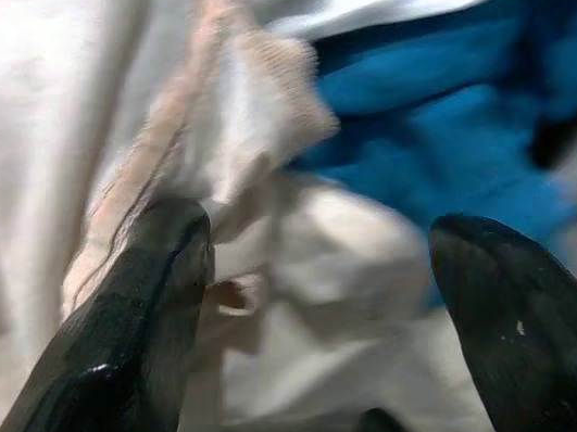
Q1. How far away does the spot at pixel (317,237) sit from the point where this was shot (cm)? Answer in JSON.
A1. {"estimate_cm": 13.3}

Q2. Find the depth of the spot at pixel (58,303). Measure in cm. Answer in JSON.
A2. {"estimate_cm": 10.1}

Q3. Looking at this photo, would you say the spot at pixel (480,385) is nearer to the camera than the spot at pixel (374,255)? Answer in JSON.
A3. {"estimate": true}

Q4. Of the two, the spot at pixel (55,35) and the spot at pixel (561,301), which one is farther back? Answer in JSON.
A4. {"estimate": "spot at pixel (55,35)"}

